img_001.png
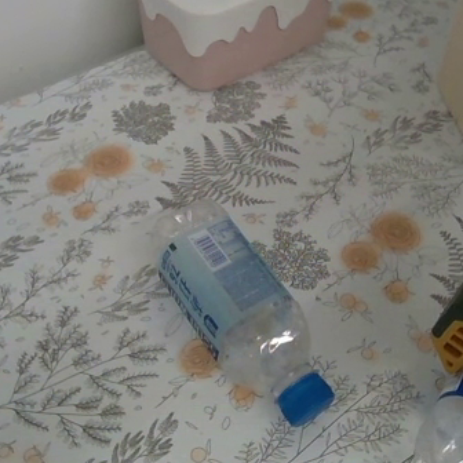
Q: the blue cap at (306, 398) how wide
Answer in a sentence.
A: It measures about 33 mm.
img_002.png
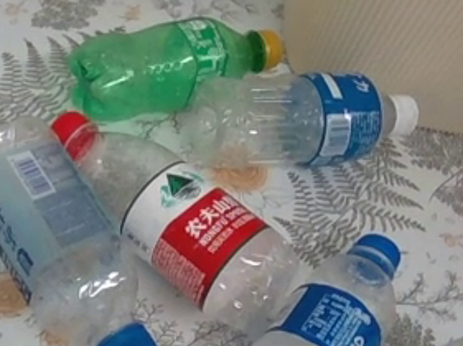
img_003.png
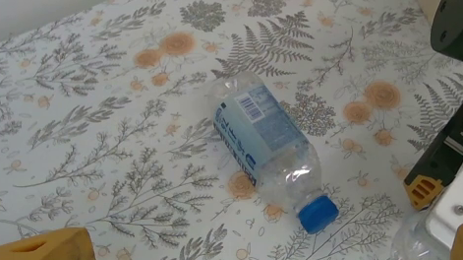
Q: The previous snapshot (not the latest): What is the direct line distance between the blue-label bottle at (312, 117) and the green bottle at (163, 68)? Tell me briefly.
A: Around 105 mm.
